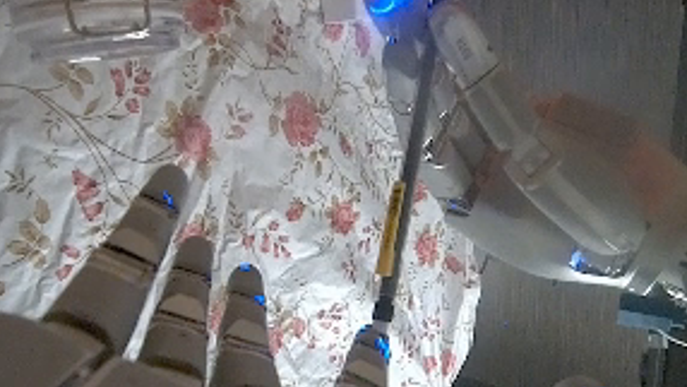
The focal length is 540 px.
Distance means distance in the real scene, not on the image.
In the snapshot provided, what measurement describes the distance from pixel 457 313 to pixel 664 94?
28.22 inches

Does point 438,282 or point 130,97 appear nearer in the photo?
point 130,97

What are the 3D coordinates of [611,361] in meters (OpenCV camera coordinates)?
(1.032, 0.610, 2.080)

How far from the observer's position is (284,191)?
0.813 m

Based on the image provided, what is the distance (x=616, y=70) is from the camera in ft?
4.773

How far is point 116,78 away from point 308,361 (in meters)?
0.509

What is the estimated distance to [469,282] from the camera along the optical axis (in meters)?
1.258

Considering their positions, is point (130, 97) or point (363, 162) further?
point (363, 162)

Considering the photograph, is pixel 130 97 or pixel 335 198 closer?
pixel 130 97

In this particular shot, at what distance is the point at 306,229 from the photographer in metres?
0.850

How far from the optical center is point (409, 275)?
3.638 feet

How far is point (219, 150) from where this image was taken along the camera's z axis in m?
0.729

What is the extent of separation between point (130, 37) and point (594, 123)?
233mm

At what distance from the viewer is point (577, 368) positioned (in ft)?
7.084

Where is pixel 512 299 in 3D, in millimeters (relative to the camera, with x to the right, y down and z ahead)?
(695, 414, 2230)

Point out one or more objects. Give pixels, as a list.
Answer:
- mechanical pencil (409,176)

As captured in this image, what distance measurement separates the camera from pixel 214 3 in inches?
29.24

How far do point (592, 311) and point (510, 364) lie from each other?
43.4 centimetres
